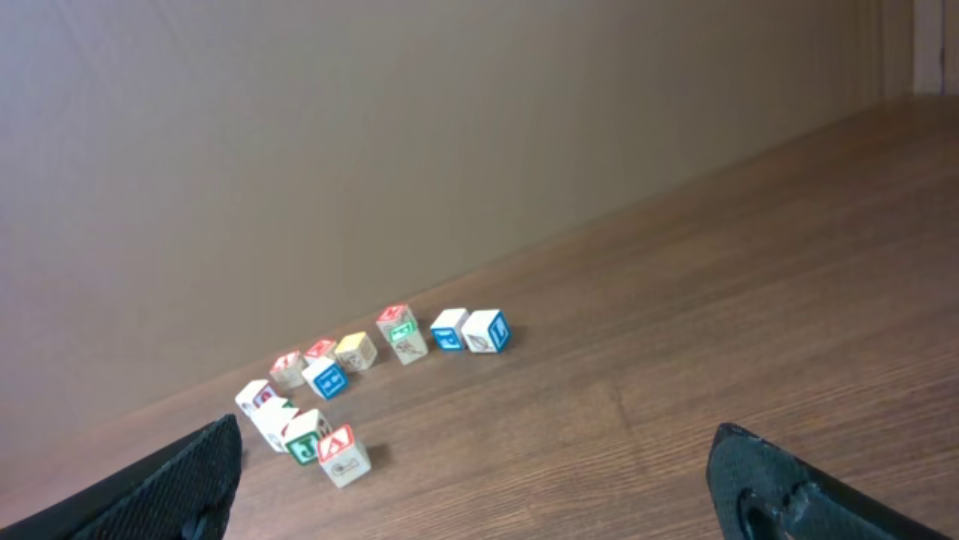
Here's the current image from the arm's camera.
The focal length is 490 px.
my fingertips and the cube at pixel (487, 332): how far apart, in m? Roughly is fine. Just the number.
Answer: 0.35
